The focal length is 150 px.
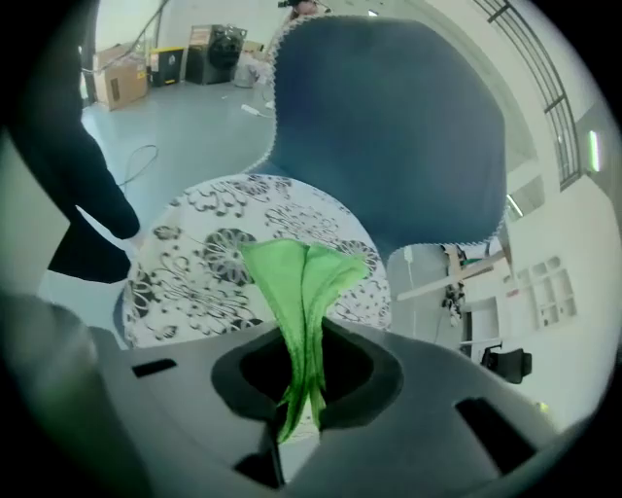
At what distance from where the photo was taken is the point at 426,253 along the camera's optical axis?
1392 mm

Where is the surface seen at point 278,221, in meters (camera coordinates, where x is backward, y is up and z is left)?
(-0.215, 0.038, 0.049)

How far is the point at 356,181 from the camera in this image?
237 millimetres

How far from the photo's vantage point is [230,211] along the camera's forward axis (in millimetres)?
176

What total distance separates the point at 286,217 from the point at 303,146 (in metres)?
0.130

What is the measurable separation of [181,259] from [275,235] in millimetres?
123

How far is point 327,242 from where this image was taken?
9.63 inches

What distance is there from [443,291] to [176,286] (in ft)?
7.189

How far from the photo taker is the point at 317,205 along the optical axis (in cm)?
25.9

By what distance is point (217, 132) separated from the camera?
2.690 feet

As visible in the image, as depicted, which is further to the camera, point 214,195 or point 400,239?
point 400,239

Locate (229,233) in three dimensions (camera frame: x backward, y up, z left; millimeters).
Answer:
(-169, 16, 101)

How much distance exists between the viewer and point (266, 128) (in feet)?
3.482

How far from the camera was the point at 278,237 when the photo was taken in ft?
0.675

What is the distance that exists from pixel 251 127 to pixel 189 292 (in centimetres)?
141.5

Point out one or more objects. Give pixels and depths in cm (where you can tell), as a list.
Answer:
- seat (199, 262): 14.4 cm
- cloth (302, 276)
- backrest (389, 116)

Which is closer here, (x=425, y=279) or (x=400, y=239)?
(x=400, y=239)
